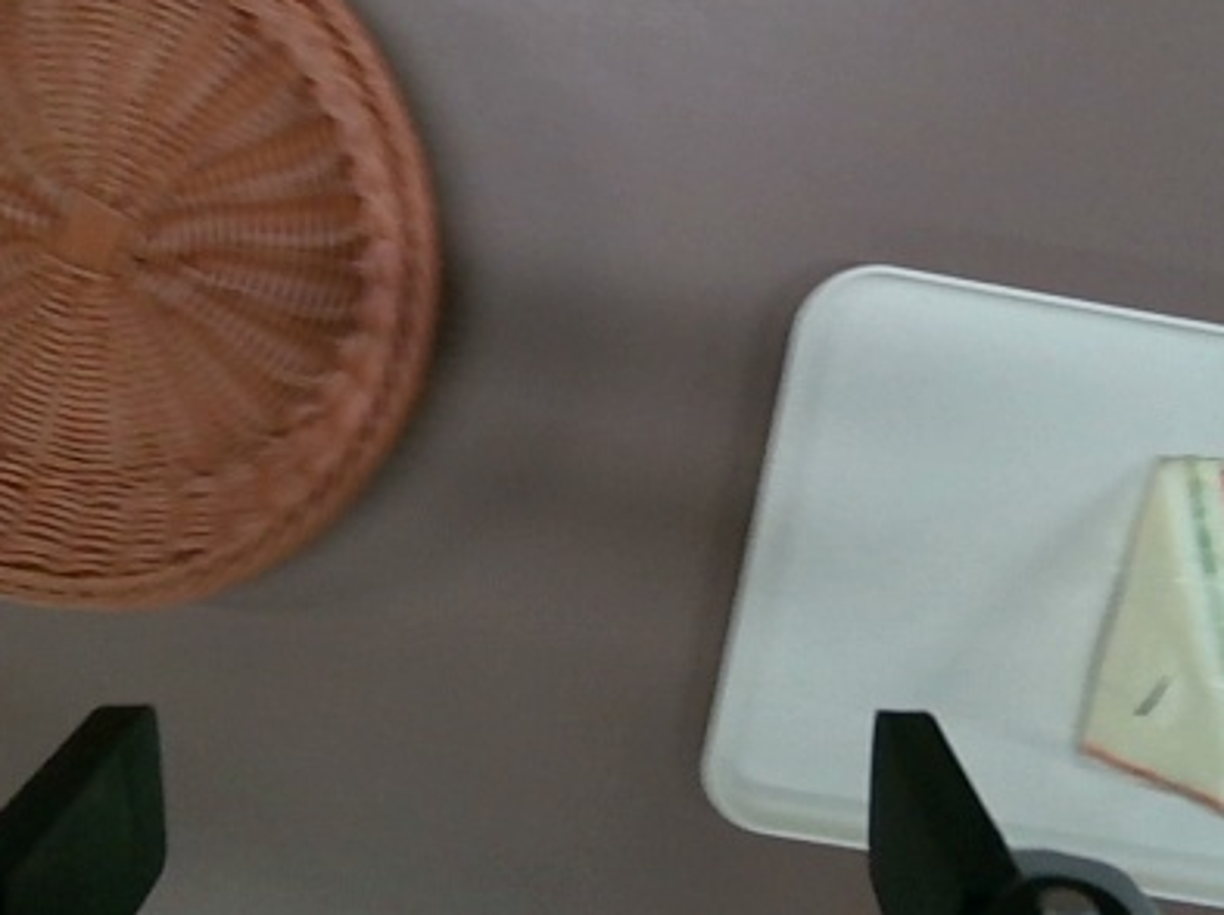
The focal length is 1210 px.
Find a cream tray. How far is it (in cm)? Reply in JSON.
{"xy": [920, 505], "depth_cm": 52.6}
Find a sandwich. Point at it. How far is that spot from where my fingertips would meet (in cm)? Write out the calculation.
Where the fingertips would meet: at (526, 723), depth ≈ 16.3 cm
Sandwich: at (1209, 642), depth ≈ 47.6 cm
Ahead = object depth - fingertip depth = 47.6 - 16.3 = 31.3 cm
Right of the fingertips ≈ 24.8 cm
Down from the fingertips ≈ 6.9 cm
Distance = √(ahead² + right² + down²) = √(31.3² + 24.8² + 6.9²) = 40.5 cm
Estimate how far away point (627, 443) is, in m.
0.525
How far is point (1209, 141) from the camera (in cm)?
49.2
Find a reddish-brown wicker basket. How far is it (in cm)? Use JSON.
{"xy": [48, 210], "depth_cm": 49.6}
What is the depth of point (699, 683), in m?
0.547
